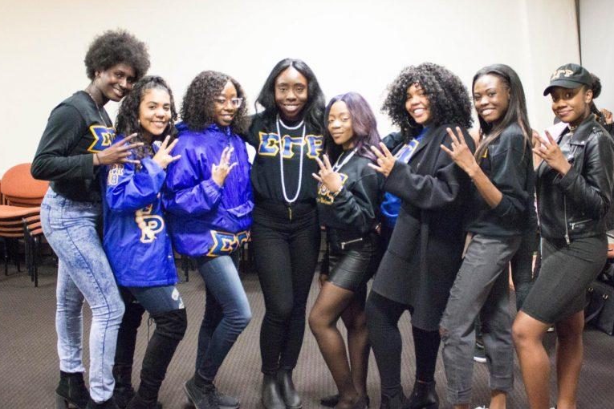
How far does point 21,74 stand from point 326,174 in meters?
4.79

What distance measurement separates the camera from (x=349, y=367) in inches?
104

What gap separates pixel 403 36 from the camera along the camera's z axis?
5.73 metres

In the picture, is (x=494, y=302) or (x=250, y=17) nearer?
(x=494, y=302)

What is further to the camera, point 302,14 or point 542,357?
point 302,14

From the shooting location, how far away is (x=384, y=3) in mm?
5731

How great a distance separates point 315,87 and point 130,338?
139cm

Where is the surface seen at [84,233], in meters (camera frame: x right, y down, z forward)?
(-0.89, 0.12, 2.39)

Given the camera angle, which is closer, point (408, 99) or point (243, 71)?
point (408, 99)

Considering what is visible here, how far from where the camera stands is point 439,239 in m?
2.29

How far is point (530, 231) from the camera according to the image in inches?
92.6

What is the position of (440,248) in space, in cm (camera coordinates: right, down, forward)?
(52, 17, 229)

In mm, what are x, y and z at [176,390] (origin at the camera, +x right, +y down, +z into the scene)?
(-648, 925, 2960)

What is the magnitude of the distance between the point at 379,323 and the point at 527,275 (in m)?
0.70

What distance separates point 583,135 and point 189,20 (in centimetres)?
452

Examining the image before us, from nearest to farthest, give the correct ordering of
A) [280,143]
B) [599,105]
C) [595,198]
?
[595,198] → [280,143] → [599,105]

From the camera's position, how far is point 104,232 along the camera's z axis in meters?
2.39

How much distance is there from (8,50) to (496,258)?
217 inches

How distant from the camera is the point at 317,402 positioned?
9.20ft

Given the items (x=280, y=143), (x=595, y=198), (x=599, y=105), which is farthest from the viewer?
(x=599, y=105)

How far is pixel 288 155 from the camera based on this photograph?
8.34 feet

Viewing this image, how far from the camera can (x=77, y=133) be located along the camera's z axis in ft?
7.73

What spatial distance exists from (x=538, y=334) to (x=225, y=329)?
126cm
